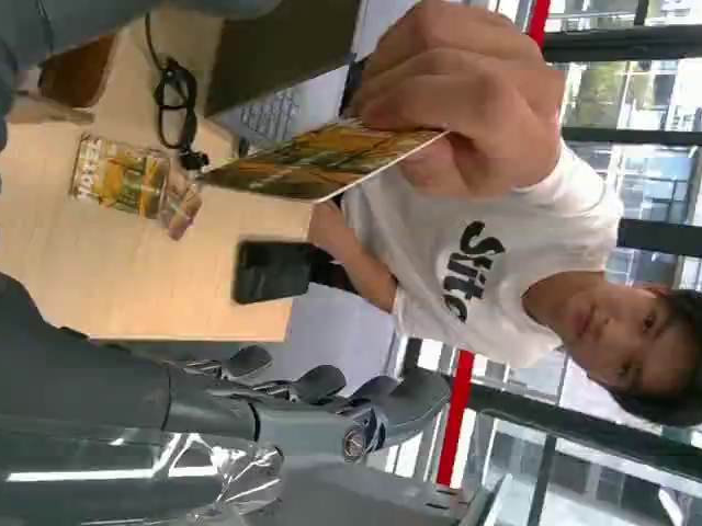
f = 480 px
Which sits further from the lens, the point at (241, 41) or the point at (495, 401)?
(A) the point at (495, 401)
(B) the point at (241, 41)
A
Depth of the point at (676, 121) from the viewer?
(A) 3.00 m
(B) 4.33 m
A
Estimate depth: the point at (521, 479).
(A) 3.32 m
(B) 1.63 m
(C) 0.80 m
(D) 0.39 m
A
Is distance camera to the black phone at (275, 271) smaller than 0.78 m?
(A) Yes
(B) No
A
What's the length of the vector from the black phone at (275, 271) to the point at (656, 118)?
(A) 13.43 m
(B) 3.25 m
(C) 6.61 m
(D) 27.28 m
B
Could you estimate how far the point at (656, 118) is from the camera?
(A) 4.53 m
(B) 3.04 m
B
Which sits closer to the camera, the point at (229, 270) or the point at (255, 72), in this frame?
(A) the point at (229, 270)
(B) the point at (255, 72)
B
